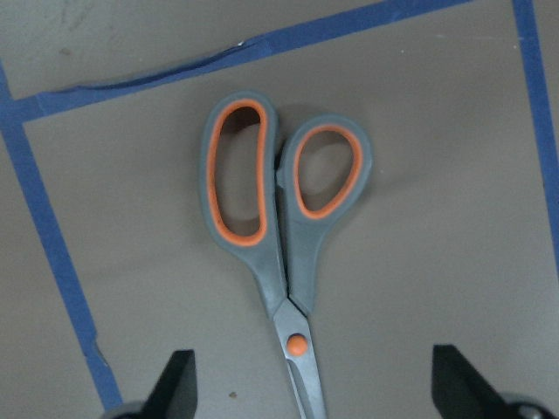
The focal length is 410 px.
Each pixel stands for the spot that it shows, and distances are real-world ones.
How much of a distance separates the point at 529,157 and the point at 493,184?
22 millimetres

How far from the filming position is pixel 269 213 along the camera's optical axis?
18.1 cm

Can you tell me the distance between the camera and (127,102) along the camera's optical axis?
18.0 centimetres

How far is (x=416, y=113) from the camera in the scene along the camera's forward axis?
0.627 ft

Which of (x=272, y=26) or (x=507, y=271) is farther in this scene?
(x=507, y=271)

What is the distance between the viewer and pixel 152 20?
0.176m

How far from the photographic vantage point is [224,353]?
7.86 inches

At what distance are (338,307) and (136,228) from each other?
0.342 ft

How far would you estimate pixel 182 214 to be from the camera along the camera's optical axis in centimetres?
18.9

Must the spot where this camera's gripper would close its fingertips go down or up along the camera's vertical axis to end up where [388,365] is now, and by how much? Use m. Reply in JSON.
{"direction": "down", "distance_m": 0.021}

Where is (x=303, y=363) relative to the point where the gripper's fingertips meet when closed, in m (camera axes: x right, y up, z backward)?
(-0.001, -0.016, -0.035)

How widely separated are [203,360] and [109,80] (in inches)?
5.41

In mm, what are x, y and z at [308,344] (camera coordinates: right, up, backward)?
(13, -64, -193)

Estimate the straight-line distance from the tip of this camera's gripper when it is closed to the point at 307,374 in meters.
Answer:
0.043

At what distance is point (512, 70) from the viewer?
192 mm

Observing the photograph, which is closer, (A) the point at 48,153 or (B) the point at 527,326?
(A) the point at 48,153

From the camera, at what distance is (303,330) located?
0.627 ft

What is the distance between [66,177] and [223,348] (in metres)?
0.108

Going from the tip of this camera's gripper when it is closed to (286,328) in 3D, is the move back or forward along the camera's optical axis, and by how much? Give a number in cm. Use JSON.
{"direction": "forward", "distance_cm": 3.0}

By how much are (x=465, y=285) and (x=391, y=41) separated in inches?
4.92

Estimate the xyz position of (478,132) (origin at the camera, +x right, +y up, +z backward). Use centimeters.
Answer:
(9.5, 3.8, -19.5)

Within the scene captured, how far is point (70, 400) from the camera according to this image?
0.644ft

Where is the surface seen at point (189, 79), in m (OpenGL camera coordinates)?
(-0.040, 0.059, -0.181)

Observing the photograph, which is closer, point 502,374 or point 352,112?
point 352,112

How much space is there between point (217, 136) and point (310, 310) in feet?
0.297
